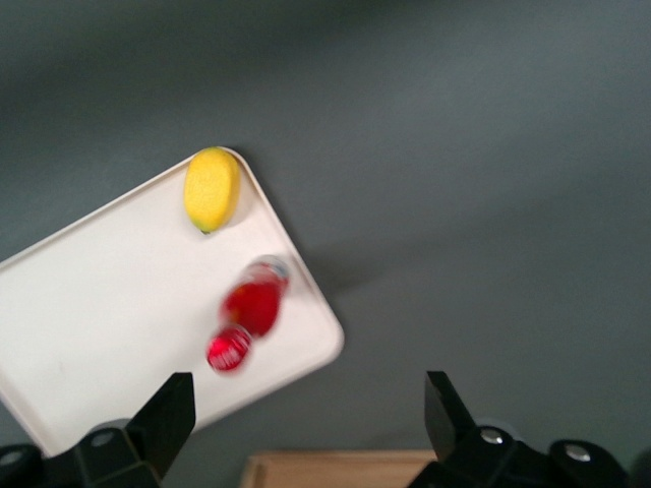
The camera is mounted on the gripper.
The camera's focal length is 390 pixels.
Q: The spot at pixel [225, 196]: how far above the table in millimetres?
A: 49
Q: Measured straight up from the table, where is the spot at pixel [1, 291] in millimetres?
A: 0
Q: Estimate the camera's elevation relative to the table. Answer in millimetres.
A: 420
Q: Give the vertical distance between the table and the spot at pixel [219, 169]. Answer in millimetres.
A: 48
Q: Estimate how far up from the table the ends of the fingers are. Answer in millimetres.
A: 278
